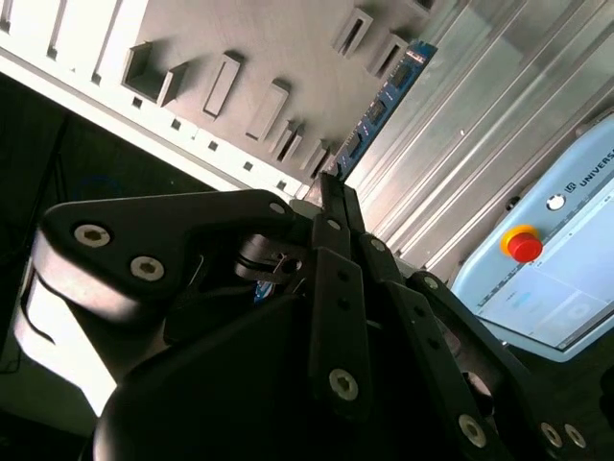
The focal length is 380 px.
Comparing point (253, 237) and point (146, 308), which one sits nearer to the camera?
point (146, 308)

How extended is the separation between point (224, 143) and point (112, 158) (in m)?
1.008

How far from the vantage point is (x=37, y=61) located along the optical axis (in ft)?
1.110

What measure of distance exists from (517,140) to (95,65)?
403mm

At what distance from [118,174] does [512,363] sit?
1.343 meters

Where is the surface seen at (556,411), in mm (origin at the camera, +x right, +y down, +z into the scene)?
(62, 45, 92)

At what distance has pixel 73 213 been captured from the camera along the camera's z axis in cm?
7.6

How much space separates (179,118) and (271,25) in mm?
123

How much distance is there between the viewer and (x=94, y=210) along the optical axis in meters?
0.080

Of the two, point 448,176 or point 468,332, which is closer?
point 468,332

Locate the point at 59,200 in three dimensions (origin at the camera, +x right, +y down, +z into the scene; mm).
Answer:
(-839, -93, 1284)

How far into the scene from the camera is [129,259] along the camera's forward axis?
0.240 feet

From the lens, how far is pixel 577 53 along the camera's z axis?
32.8 centimetres

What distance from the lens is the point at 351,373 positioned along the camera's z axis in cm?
7.1

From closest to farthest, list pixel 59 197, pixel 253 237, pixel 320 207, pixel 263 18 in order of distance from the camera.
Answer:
1. pixel 253 237
2. pixel 320 207
3. pixel 263 18
4. pixel 59 197

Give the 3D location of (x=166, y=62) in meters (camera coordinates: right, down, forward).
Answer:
(-0.123, -0.144, 0.332)

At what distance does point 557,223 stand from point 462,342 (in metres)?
0.332

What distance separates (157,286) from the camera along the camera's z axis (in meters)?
0.071

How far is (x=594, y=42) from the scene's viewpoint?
323mm

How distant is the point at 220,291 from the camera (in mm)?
106

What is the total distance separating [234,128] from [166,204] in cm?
28.4

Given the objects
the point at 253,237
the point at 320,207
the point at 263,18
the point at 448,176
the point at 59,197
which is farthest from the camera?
the point at 59,197
